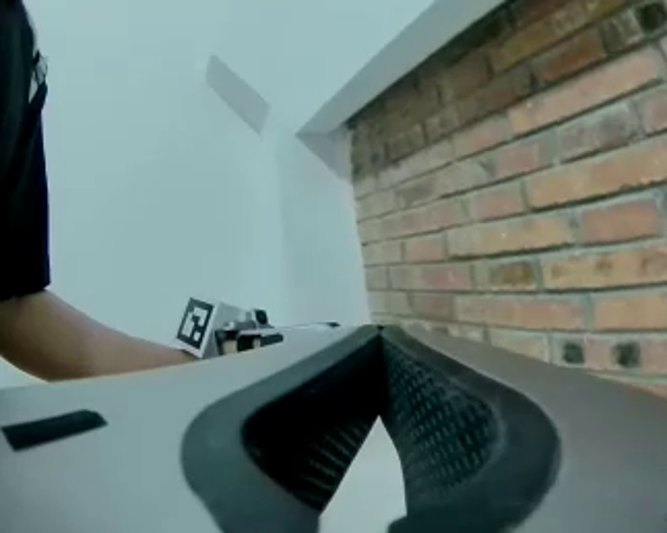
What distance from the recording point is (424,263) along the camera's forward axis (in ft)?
2.067

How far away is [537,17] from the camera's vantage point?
0.303 meters

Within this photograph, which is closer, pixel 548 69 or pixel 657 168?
pixel 657 168

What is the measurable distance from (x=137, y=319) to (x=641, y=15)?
112.7cm

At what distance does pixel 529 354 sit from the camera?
442 millimetres

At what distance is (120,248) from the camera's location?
2.457 ft

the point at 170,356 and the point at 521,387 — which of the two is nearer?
the point at 521,387

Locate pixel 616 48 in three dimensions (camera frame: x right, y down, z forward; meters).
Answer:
(0.357, -0.257, 0.228)

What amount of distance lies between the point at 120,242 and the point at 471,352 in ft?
2.885

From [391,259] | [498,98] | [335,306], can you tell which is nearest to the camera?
[498,98]

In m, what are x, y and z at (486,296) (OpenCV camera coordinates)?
(0.256, 0.061, 0.502)

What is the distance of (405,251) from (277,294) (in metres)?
0.335

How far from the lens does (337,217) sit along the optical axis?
0.829m

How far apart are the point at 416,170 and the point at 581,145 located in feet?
1.115

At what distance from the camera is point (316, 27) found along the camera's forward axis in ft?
1.981

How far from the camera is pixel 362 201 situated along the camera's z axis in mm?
805

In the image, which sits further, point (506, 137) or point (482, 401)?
point (506, 137)

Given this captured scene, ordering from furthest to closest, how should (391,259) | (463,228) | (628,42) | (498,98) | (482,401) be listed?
(391,259) > (463,228) > (498,98) > (628,42) > (482,401)

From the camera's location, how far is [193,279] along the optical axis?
820 mm

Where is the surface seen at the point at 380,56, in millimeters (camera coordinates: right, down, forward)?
(73, -358, 452)

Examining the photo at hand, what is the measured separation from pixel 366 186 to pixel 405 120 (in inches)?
8.45

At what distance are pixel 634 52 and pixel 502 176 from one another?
0.874ft

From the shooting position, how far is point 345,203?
32.99 inches
